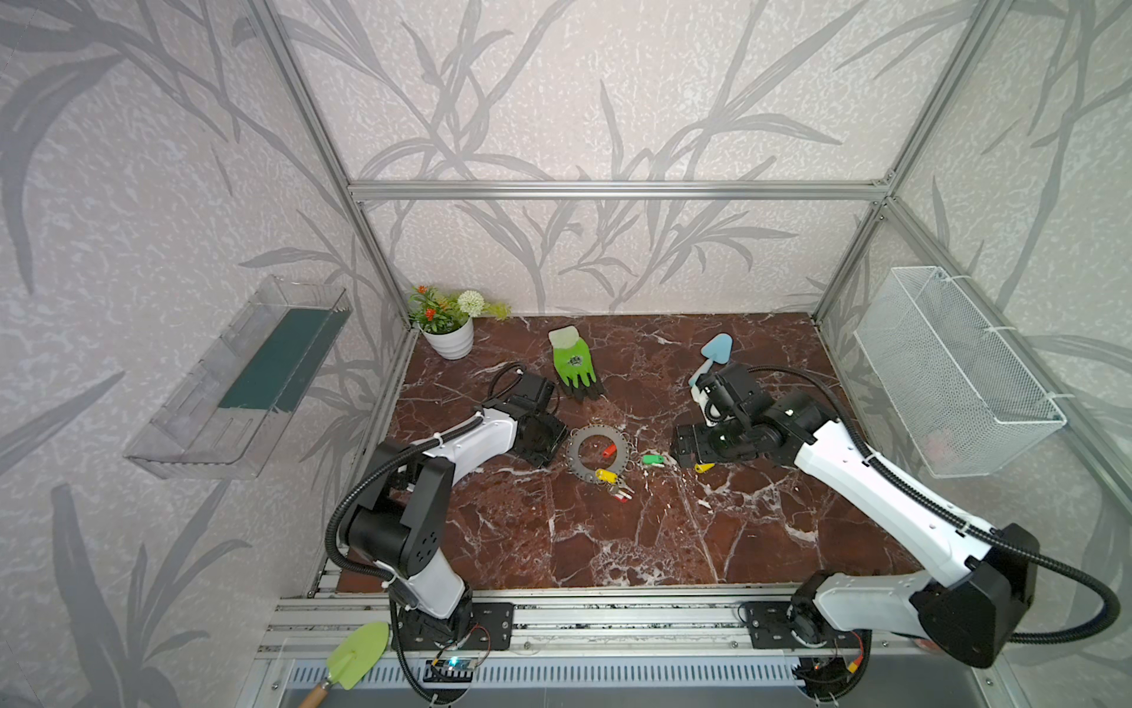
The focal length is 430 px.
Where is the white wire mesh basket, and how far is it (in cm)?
(963, 394), 65.1 cm
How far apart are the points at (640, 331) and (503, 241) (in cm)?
43.2
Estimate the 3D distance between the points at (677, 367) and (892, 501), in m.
0.690
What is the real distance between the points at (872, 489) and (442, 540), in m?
0.481
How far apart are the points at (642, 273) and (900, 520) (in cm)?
84.7
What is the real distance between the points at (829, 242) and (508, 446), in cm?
94.5
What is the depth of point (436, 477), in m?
0.472
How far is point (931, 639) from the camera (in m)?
0.457
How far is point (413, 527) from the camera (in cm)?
46.0
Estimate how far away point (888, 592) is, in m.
0.532
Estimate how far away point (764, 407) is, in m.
0.590
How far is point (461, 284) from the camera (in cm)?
118.8
